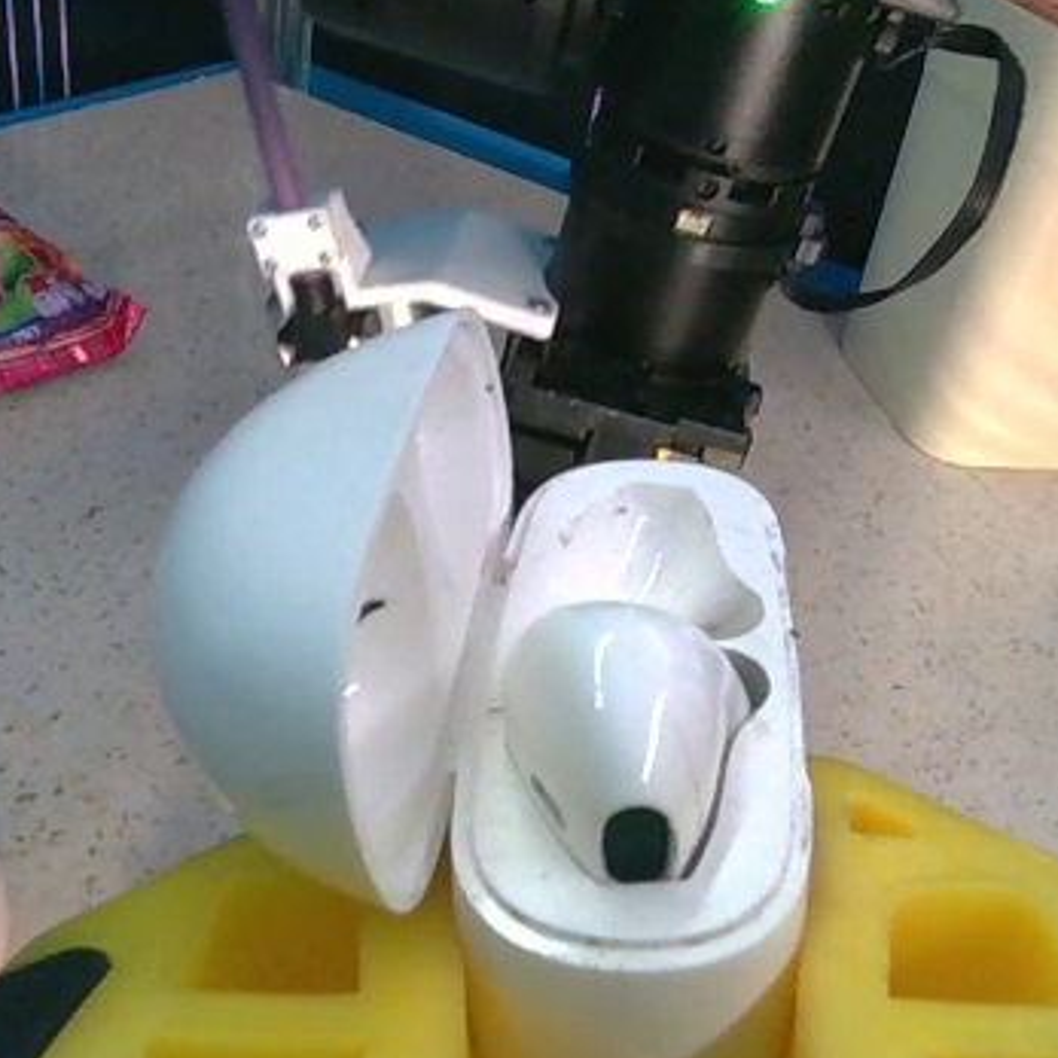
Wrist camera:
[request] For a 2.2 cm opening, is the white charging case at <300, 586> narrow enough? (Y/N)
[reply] N
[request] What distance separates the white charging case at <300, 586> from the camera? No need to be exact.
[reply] ~6 cm
